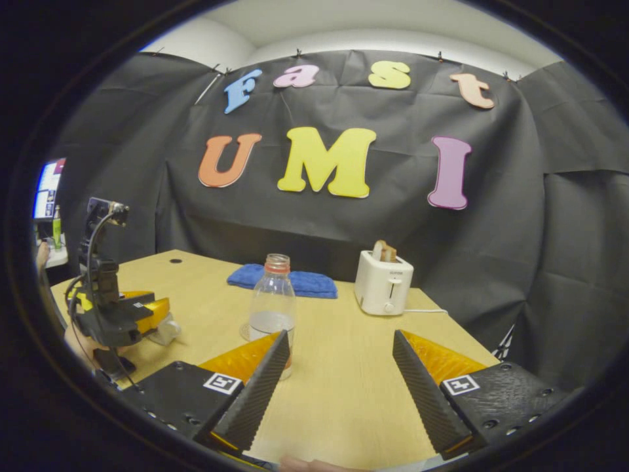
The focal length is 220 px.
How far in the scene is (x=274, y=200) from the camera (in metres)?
0.807

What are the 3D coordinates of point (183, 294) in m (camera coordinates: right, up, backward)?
(-0.374, -0.178, -0.480)

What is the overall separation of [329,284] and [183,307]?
46.1cm

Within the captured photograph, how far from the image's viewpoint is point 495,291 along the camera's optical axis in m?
0.506

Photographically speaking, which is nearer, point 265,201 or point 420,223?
point 420,223

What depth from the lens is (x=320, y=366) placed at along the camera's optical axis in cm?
28.9

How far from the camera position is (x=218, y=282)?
0.615 meters

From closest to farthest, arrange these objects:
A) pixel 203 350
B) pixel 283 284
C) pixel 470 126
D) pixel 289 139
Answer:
pixel 283 284 → pixel 203 350 → pixel 470 126 → pixel 289 139

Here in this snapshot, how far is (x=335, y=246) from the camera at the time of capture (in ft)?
2.453

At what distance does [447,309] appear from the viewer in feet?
1.992

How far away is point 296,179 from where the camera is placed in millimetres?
778

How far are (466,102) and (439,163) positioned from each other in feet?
1.346

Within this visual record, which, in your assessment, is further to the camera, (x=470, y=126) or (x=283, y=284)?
(x=470, y=126)

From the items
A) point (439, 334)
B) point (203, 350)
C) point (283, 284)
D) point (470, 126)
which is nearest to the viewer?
point (283, 284)

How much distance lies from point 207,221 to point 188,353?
77.0cm

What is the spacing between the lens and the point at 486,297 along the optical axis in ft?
1.712

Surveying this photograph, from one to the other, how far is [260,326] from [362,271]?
0.429 metres

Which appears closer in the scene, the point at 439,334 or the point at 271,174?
the point at 439,334

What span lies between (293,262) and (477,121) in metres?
0.984

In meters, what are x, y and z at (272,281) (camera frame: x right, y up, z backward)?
(-0.051, -0.061, -0.245)

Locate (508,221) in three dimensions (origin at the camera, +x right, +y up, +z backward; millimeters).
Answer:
(663, 63, -488)

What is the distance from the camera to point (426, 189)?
617mm

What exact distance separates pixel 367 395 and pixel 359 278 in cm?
43.7
